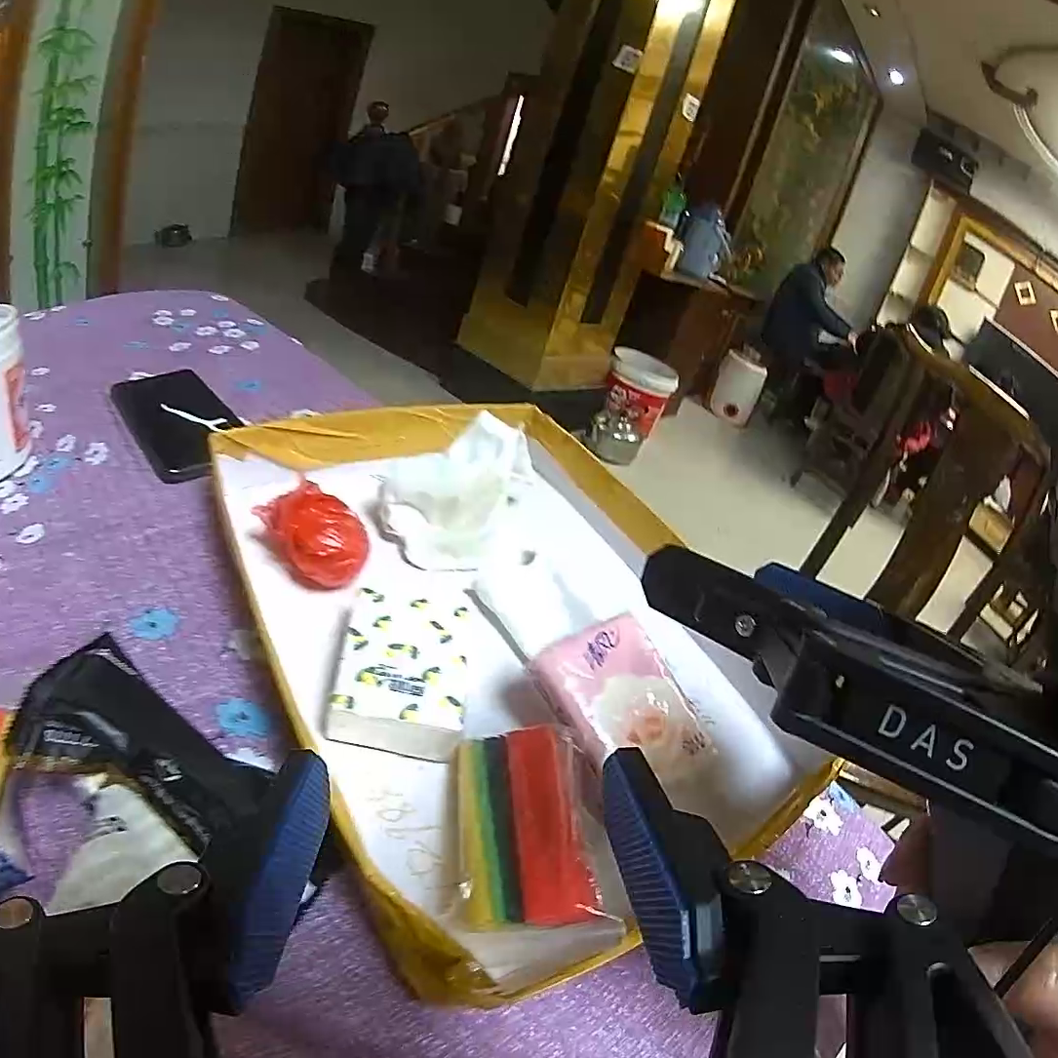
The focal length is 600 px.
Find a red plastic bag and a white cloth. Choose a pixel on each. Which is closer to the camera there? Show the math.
Red plastic bag: at (313, 529), depth ~ 28.6 cm
White cloth: at (455, 498), depth ~ 32.8 cm
Compare the depths: 28.6 < 32.8
Closer to the camera: red plastic bag
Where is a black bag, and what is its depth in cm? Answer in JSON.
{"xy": [142, 747], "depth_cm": 17.7}
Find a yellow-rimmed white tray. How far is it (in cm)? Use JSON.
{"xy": [259, 445], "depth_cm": 33.8}
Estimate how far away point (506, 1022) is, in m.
0.17
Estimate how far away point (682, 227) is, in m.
2.05
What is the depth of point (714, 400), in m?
3.16
